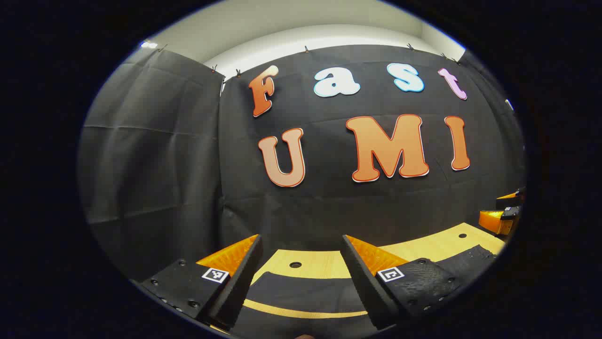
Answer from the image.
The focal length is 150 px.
(1) ok so pixel (409,227) and pixel (383,261), which one is further away from the camera in this shot
Solution: pixel (409,227)
(2) Work out which of pixel (374,79) and pixel (289,212) is closer to the camera.
Solution: pixel (374,79)
(3) What distance is there between pixel (374,79) and pixel (289,169), in cm? Leave out the unit.
Solution: 69.0
(4) Pixel (289,169) and pixel (288,263): which is further from the camera?
Solution: pixel (289,169)
(5) Estimate the true distance between pixel (288,263) and pixel (409,227). (in cm) Leave out the unit.
Solution: 61.9
(6) Say how far pixel (383,261) is from pixel (289,212). (in cm) Leave out the unit.
Solution: 74.0
(7) How much distance separates the camera from pixel (308,153), in cm? Leave out the unit.
Solution: 71.9
